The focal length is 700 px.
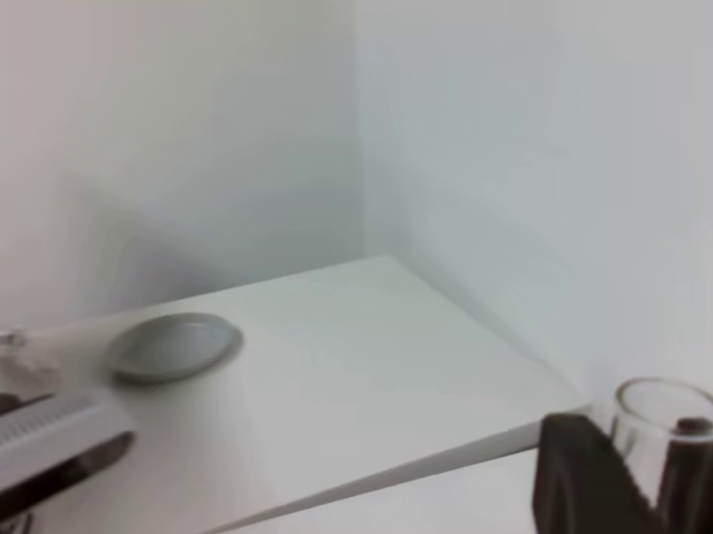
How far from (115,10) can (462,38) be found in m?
0.610

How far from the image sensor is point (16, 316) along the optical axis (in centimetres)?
132.4

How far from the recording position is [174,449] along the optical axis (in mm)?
767

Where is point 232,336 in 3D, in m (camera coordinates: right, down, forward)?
(-0.185, 0.103, 1.039)

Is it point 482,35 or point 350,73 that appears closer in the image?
point 482,35

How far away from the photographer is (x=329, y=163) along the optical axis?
1.387 metres

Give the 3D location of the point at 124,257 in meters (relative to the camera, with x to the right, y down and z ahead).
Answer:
(-0.444, -0.017, 1.340)

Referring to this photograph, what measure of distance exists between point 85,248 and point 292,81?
0.495 metres

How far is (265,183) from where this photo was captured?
1.367 meters

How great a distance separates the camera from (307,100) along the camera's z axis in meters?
1.329

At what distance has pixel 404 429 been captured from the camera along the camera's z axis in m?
0.783

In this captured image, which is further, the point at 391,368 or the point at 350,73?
the point at 350,73

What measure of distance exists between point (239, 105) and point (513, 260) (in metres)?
0.635

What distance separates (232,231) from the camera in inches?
54.46

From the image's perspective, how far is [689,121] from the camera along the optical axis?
58.1 centimetres

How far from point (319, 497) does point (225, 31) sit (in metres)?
0.861

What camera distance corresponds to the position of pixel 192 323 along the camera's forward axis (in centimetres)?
110.3

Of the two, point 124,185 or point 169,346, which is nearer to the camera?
point 169,346

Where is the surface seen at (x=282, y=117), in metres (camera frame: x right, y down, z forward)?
(-0.140, -0.281, 1.326)

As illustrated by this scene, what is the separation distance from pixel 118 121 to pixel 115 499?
29.81 inches

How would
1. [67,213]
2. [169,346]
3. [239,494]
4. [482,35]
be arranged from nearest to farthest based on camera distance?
[239,494]
[482,35]
[169,346]
[67,213]

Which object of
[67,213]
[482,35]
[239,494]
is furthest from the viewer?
[67,213]

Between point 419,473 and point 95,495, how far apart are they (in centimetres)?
32.8
